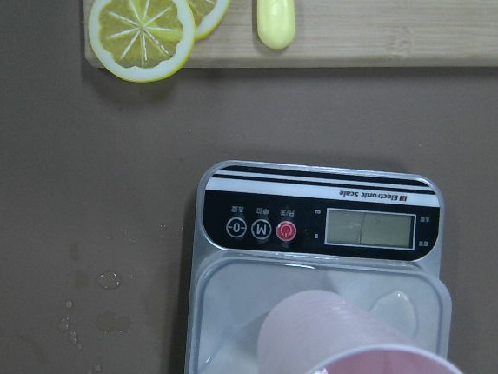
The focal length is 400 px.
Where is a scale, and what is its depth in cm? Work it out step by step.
Pixel: (283, 230)
Endpoints: (192, 281), (449, 299)
Size in pixels = √((449 − 192)² + (299 − 281)²) = 258 px
True size ≈ 14.4 cm
Depth = focal length × true size ÷ size in pixels = 400 × 14.4 ÷ 258 = 22.3 cm
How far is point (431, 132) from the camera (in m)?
0.263
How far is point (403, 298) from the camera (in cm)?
22.4
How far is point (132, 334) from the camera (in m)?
0.250
